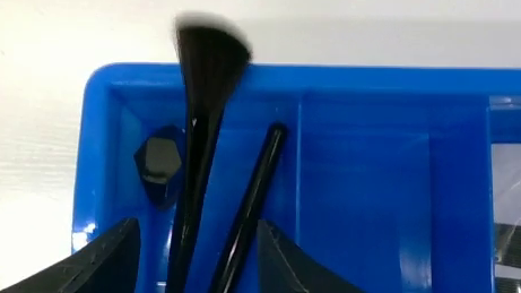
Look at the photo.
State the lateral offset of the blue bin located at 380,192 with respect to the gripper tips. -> right: 9.9 centimeters
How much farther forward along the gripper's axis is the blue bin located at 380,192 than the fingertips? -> about 7.0 centimeters
